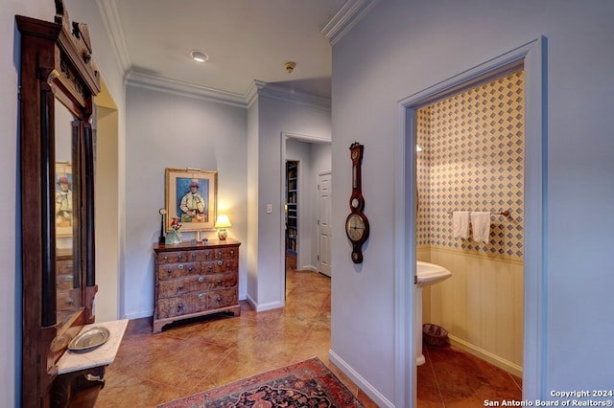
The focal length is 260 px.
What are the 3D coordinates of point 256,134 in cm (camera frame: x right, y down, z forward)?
(-66, -91, 344)

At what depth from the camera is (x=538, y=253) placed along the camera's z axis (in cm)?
102

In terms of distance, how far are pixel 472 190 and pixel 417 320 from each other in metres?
1.27

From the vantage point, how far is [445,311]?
264cm

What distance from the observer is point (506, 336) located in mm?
2166

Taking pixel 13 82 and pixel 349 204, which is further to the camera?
pixel 349 204

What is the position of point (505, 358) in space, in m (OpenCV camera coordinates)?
(1.64, 1.28, 2.17)

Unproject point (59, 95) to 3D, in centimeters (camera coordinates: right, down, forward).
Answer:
(-99, -44, 105)

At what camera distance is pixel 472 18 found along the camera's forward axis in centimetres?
126

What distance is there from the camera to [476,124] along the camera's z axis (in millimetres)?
2354

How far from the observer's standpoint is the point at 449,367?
2.23 m

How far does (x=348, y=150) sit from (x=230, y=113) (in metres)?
2.27

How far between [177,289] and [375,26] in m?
3.11

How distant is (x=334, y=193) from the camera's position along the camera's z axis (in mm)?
2311

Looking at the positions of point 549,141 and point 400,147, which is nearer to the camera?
point 549,141

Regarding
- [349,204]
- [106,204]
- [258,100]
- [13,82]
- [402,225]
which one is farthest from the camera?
[258,100]

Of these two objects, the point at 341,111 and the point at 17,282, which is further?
the point at 341,111

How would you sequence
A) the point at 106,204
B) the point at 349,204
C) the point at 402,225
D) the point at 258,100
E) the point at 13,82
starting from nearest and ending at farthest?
1. the point at 13,82
2. the point at 402,225
3. the point at 349,204
4. the point at 106,204
5. the point at 258,100

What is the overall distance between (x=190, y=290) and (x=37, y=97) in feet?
8.17

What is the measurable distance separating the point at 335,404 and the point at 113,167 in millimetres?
2821

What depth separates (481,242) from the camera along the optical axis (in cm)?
235

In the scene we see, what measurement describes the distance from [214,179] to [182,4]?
1.96 m

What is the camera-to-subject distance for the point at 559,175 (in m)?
0.98
